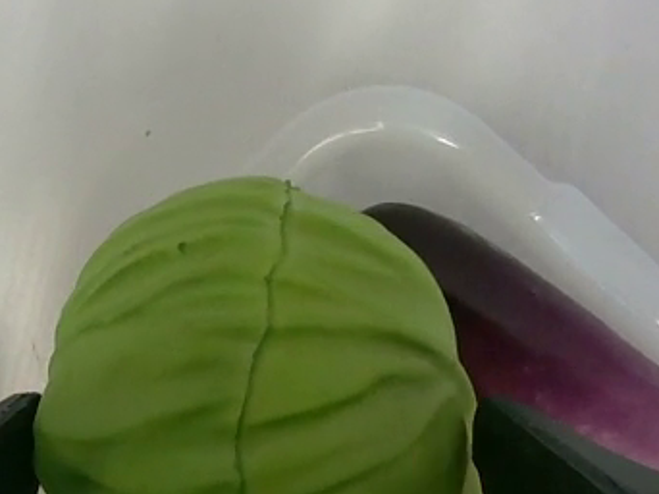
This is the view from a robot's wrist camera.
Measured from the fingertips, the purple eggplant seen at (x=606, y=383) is 9.1 centimetres away.
